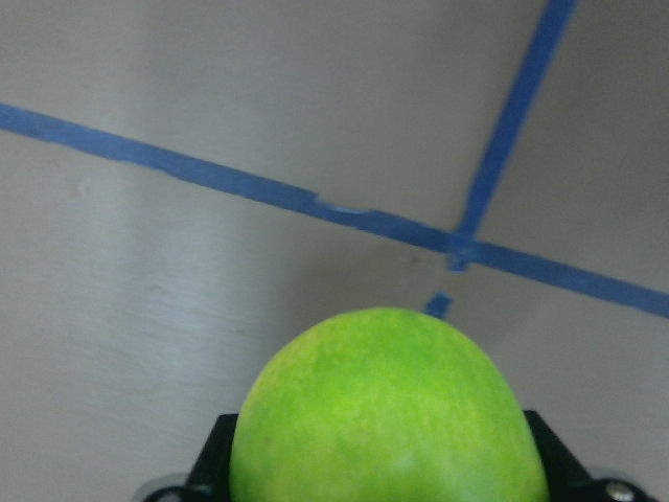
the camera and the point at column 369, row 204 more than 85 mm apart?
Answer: yep
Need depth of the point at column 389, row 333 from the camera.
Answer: Somewhere near 149 mm.
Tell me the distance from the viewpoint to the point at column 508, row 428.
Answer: Approximately 136 mm.
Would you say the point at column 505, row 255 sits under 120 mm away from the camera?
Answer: nope
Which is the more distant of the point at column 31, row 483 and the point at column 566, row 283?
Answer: The farther one is the point at column 31, row 483.
